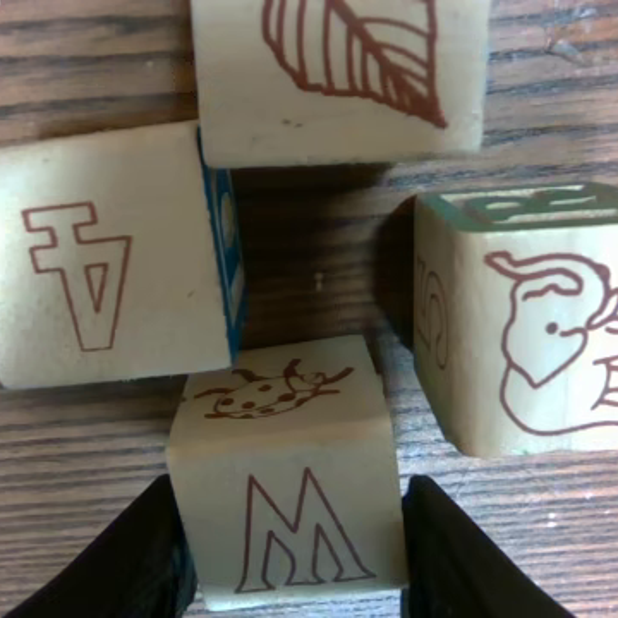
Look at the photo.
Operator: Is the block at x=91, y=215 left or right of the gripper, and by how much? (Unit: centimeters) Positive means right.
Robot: -2.1
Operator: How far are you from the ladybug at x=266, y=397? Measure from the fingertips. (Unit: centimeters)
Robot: 2.3
